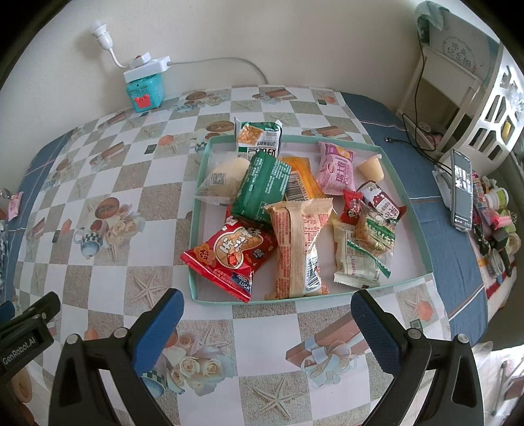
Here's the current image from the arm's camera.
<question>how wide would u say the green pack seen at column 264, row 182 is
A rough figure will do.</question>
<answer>Around 4 cm across.</answer>
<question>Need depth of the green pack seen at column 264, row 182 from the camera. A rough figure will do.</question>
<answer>Somewhere near 20 cm.</answer>
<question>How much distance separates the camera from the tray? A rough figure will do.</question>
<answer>The camera is 23 cm from the tray.</answer>
